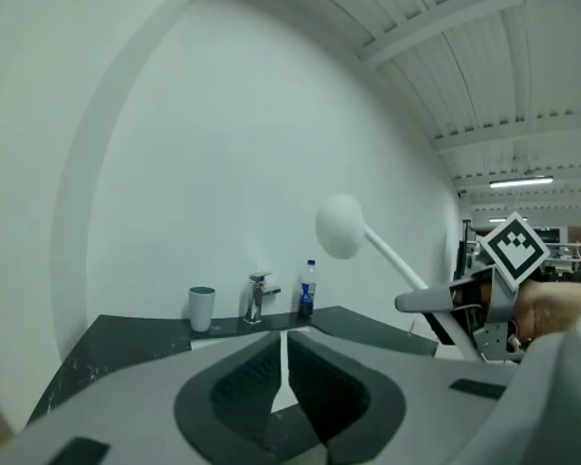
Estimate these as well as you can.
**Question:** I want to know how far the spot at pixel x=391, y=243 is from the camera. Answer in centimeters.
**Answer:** 144.2

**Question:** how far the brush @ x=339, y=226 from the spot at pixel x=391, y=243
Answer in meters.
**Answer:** 1.391

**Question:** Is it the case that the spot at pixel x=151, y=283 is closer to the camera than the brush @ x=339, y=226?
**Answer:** no

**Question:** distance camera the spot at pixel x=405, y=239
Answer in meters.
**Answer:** 1.639

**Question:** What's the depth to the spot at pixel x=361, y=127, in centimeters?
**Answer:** 123.0

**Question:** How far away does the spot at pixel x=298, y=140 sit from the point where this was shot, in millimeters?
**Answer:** 893

